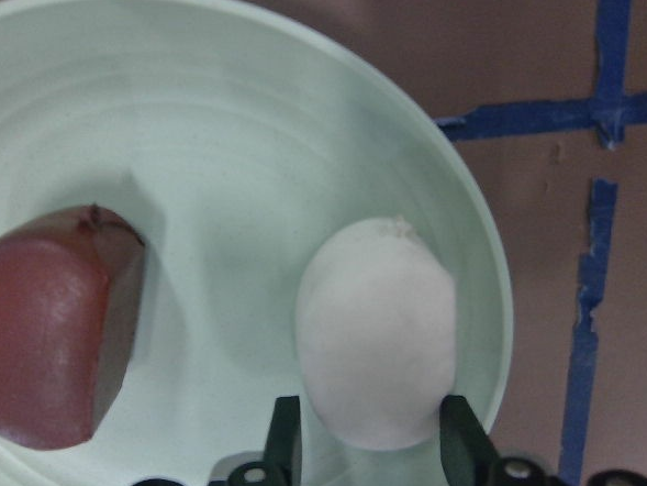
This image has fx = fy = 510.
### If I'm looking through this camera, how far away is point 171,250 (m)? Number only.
0.157

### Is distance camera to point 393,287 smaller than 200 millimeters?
Yes.

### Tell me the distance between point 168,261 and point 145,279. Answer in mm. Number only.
10

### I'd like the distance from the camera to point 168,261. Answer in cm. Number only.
15.8

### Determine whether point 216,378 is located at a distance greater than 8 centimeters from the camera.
Yes.

